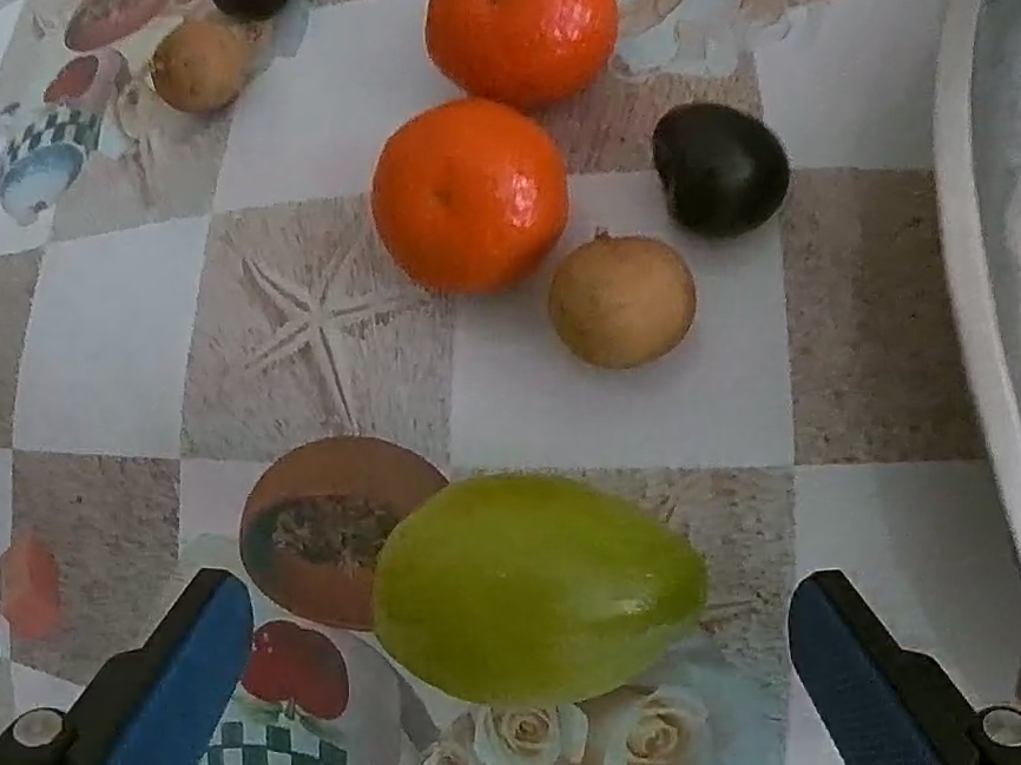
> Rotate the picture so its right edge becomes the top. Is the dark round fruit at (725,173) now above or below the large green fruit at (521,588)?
above
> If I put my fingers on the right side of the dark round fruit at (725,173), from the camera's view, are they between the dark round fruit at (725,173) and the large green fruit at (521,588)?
no
